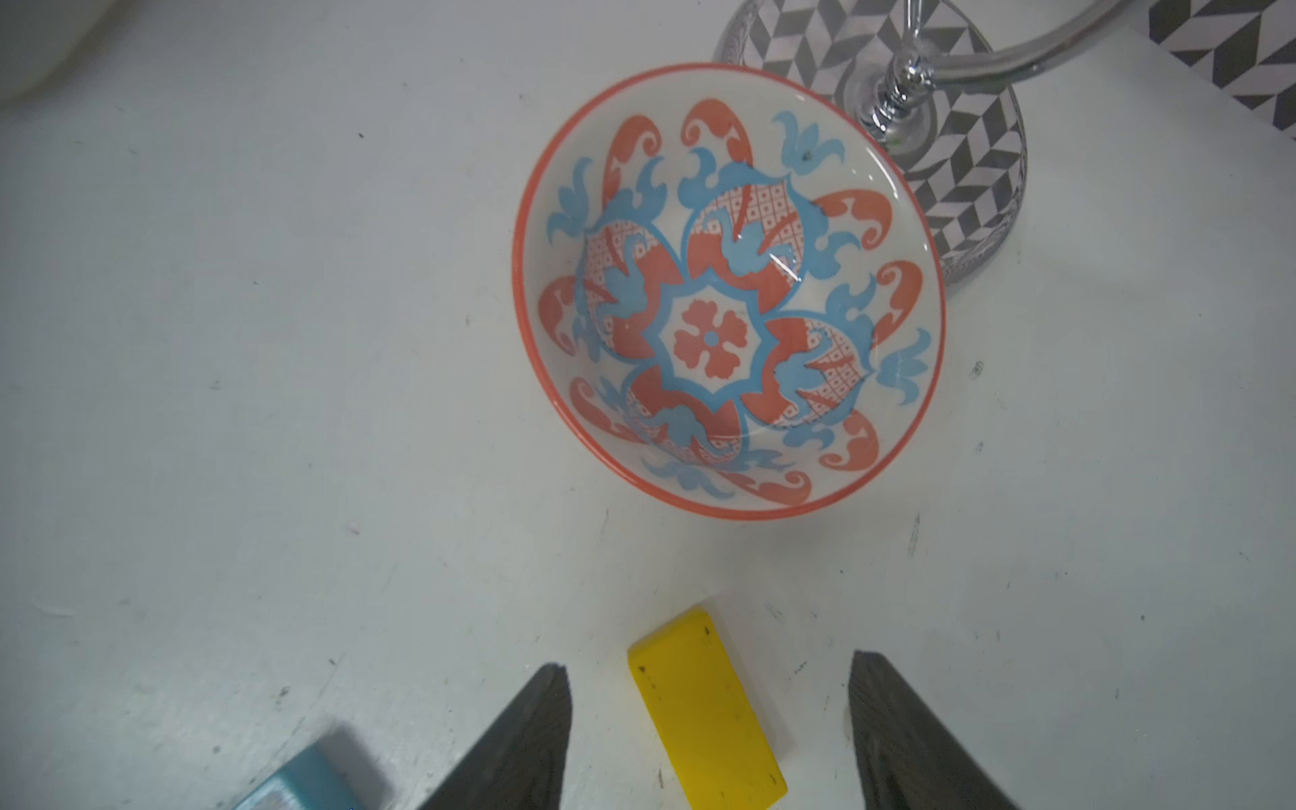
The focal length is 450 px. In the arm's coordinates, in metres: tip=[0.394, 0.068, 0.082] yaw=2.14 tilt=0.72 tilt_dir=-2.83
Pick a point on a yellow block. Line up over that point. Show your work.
Yellow block: pixel (690, 687)
Going straight down, the gripper lands at: (646, 619)
Error right in the picture ≈ 0.013 m
Error up in the picture ≈ -0.018 m
Picture right, in the arm's axes = (cos(yaw), sin(yaw)) = (cos(2.14), sin(2.14)) = (-0.539, 0.842)
Picture up, in the arm's axes = (-sin(yaw), cos(yaw)) = (-0.842, -0.539)
Move = error right * picture right + error up * picture up = 0.013 * (-0.539, 0.842) + (-0.018) * (-0.842, -0.539) = (0.008, 0.021) m
New position = tip + move = (0.394, 0.068) + (0.008, 0.021) = (0.402, 0.089) m
Length of the move = sqrt(0.008^2 + 0.021^2) = 0.022 m
Lined up before moving (within 0.02 m)? 0.022 >= 0.02, so no
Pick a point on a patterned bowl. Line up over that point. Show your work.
Patterned bowl: pixel (731, 293)
Going straight down, the gripper lands at: (646, 619)
Error right in the picture ≈ 0.026 m
Error up in the picture ≈ 0.111 m
Picture right, in the arm's axes = (cos(yaw), sin(yaw)) = (cos(2.14), sin(2.14)) = (-0.539, 0.842)
Picture up, in the arm's axes = (-sin(yaw), cos(yaw)) = (-0.842, -0.539)
Move = error right * picture right + error up * picture up = 0.026 * (-0.539, 0.842) + 0.111 * (-0.842, -0.539) = (-0.107, -0.038) m
New position = tip + move = (0.394, 0.068) + (-0.107, -0.038) = (0.287, 0.030) m
Length of the move = sqrt((-0.107)^2 + (-0.038)^2) = 0.114 m
Lined up before moving (within 0.02 m)? 0.114 >= 0.02, so no
